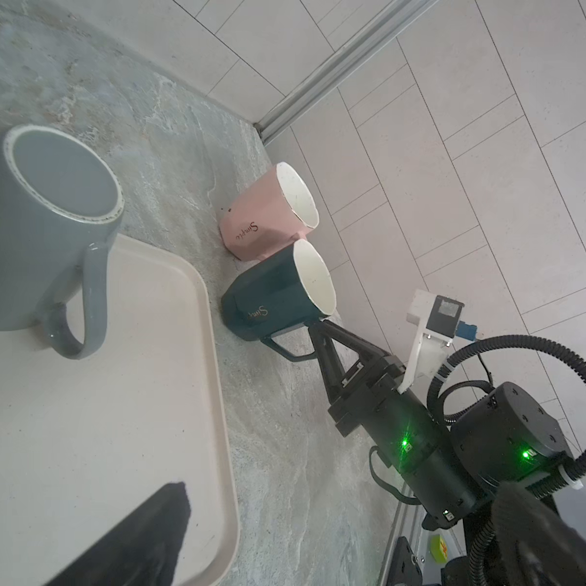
Which way, right or left, would the pink mug at pixel (270, 216) travel in the picture if someone kicked it straight away from the grey mug at pixel (0, 242)?
A. right
B. left
=> A. right
Should I tell a person facing the camera to turn to their left from the grey mug at pixel (0, 242) to find the dark green mug at pixel (280, 296)?
A. no
B. yes
=> B. yes
Suppose you skip the dark green mug at pixel (280, 296) except when it is nearer the camera than the grey mug at pixel (0, 242). Do you skip the dark green mug at pixel (280, 296)?
A. no
B. yes
=> B. yes
